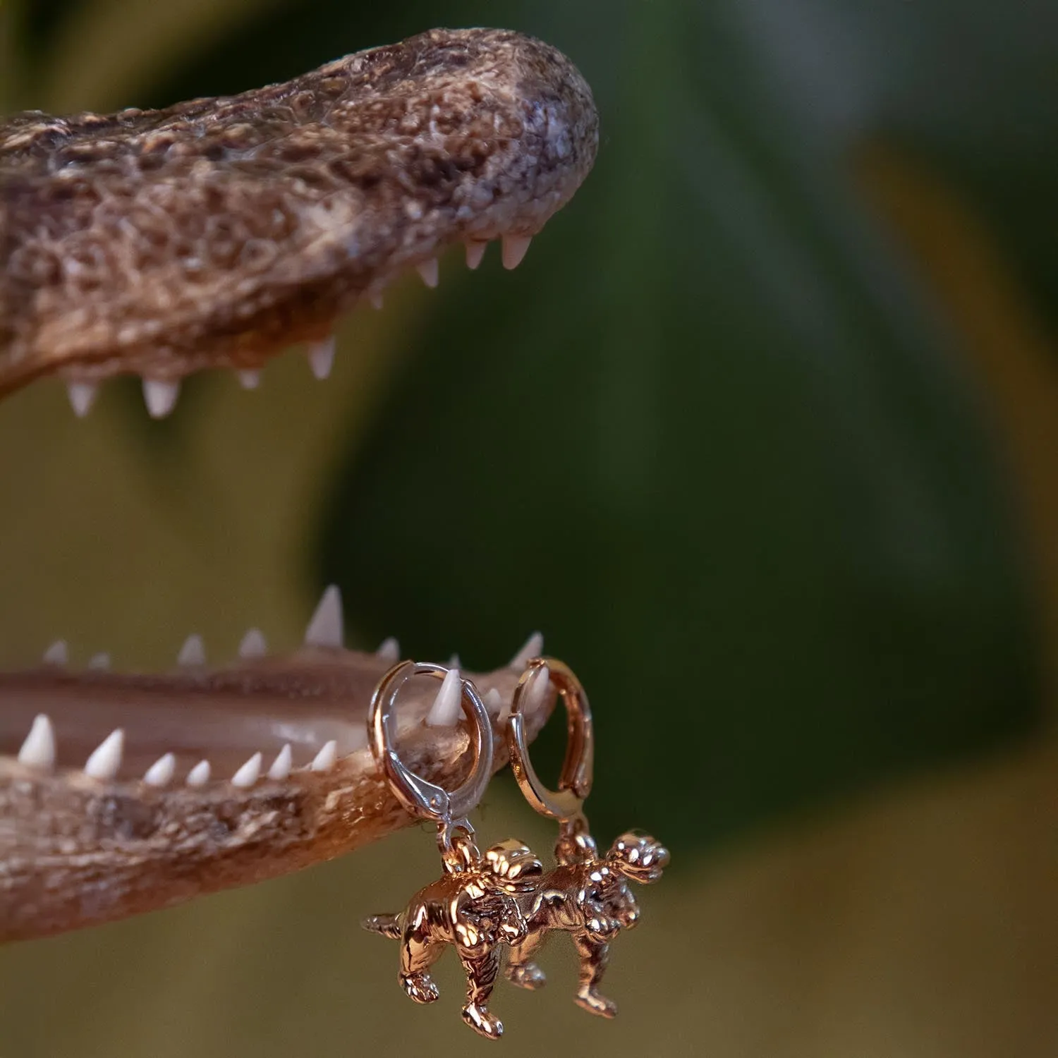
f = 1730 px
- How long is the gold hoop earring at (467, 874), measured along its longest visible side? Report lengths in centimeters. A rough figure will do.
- Around 3 cm.
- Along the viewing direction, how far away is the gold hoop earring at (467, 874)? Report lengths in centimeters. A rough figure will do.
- Around 14 cm.
